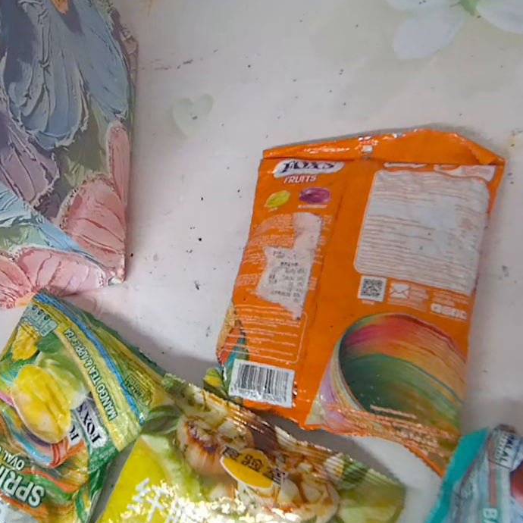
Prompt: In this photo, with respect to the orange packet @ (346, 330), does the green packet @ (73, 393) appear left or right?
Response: left

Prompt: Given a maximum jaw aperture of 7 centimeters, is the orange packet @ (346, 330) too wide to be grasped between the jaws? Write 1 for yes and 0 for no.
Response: 1

